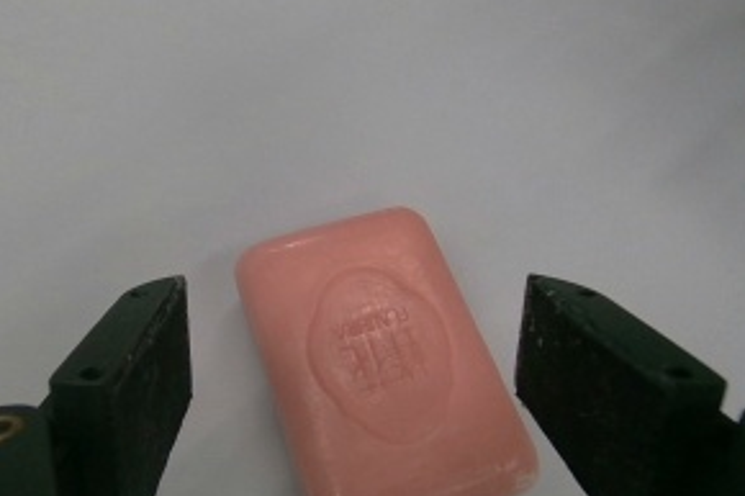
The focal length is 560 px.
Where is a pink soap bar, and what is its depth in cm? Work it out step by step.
Pixel: (409, 445)
Opposite edges: (280, 410), (478, 337)
Size in the image = sqrt((478 - 280)**2 + (410 - 337)**2) = 211 px
True size ~ 5.0 cm
Depth = focal length * true size / size in the image = 560 * 5.0 / 211 = 13.3 cm
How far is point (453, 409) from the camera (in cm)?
12.7
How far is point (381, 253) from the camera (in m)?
0.143
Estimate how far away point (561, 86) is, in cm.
20.2
